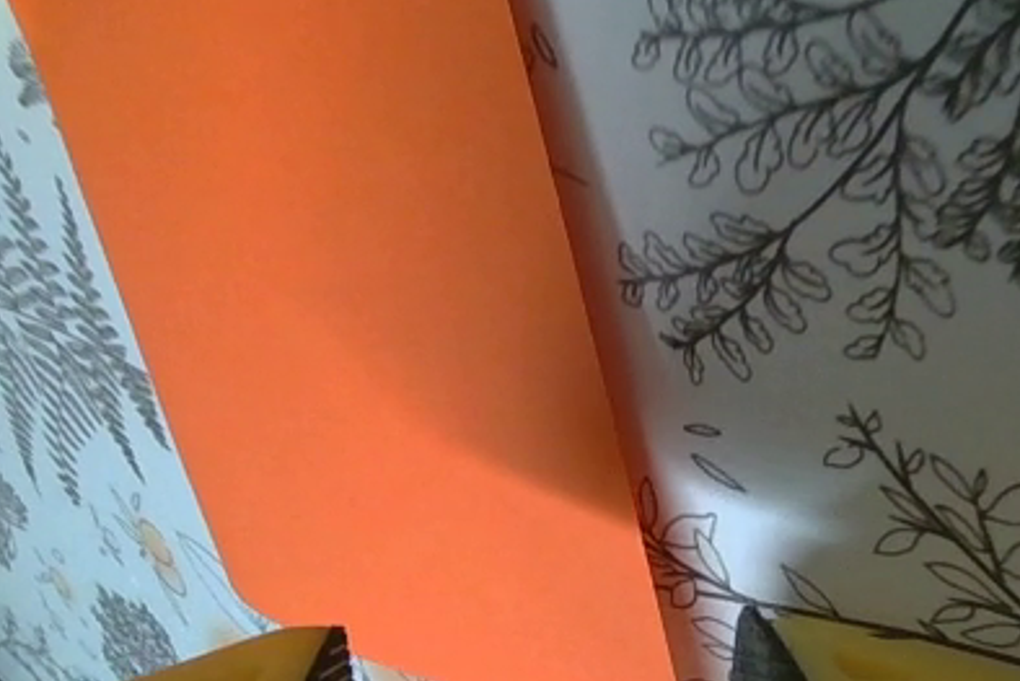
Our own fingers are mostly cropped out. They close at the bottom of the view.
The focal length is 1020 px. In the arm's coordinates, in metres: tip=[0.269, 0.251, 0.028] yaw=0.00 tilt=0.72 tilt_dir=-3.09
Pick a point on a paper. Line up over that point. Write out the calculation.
Paper: at (293, 179)
Spot straight below the gripper: (650, 570)
Offset right in the picture: about -0.050 m
Offset up in the picture: about 0.032 m
Picture right, in the arm's axes = (cos(yaw), sin(yaw)) = (cos(0.00), sin(0.00)) = (1.000, 0.000)
Picture up, in the arm's axes = (-sin(yaw), cos(yaw)) = (0.000, 1.000)
Move = offset right * picture right + offset up * picture up = -0.050 * (1.000, 0.000) + 0.032 * (0.000, 1.000) = (-0.050, 0.032) m
Target = tip + move = (0.269, 0.251) + (-0.050, 0.032) = (0.219, 0.283) m
Distance to move = sqrt((-0.050)^2 + 0.032^2) = 0.059 m
Lined up already (within 0.02 m)? 0.059 >= 0.02, so no
